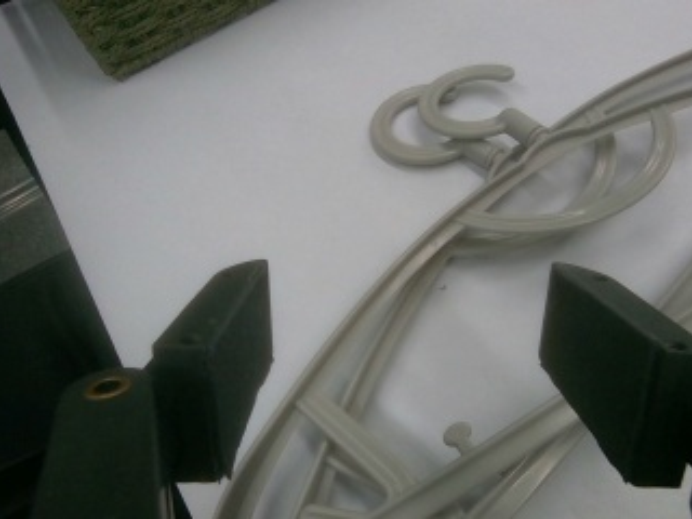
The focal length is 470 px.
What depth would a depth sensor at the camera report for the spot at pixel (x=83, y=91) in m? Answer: 0.339
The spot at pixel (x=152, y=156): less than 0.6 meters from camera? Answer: yes
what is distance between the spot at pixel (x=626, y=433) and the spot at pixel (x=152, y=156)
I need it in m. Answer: 0.289
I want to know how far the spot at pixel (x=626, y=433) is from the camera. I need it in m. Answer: 0.072
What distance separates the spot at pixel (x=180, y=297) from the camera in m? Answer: 0.235
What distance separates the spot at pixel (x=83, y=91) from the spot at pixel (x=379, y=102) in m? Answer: 0.215
